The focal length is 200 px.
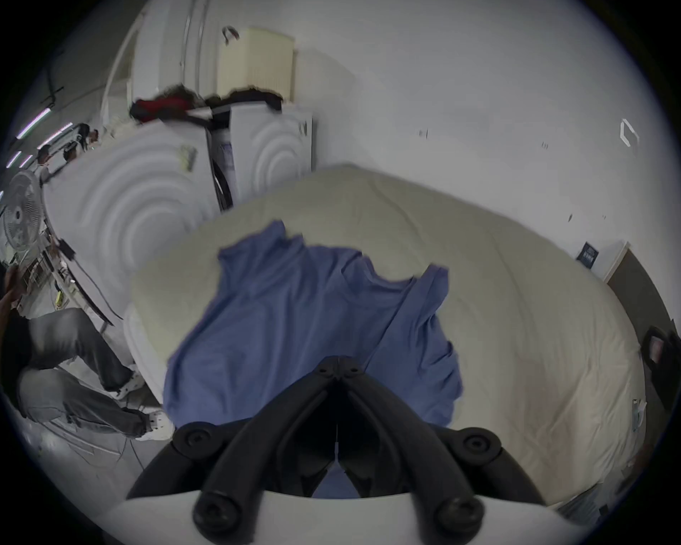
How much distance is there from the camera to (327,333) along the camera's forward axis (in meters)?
0.276

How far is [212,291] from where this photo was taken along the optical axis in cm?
32.0

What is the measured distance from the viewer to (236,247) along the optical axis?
39.2 cm

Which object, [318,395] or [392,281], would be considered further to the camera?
[392,281]

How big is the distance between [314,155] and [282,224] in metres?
0.952

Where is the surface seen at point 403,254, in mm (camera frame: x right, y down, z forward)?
(140, -41, 434)

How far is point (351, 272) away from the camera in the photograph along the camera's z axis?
0.355 meters

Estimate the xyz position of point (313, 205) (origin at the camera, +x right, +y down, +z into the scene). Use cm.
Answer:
(-8.0, -19.7, 57.4)

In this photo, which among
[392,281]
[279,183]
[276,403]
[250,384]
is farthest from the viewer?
[279,183]

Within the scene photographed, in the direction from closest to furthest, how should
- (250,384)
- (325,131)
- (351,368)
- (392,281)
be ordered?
(351,368), (250,384), (392,281), (325,131)

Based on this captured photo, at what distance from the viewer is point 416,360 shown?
9.65 inches

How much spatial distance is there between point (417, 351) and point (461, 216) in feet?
2.015

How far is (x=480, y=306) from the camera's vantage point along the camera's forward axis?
334 mm

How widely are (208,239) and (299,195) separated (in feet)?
1.080

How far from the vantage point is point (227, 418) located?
177 millimetres

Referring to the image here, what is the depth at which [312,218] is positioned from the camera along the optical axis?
518 mm

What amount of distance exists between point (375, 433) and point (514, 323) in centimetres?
42.0

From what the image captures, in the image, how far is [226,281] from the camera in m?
0.333

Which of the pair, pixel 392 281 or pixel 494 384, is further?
pixel 392 281

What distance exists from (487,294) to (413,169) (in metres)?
0.849

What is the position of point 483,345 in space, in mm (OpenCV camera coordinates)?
(239, 123, 271)

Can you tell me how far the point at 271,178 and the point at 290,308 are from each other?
755mm

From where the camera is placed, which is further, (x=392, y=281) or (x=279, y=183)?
(x=279, y=183)
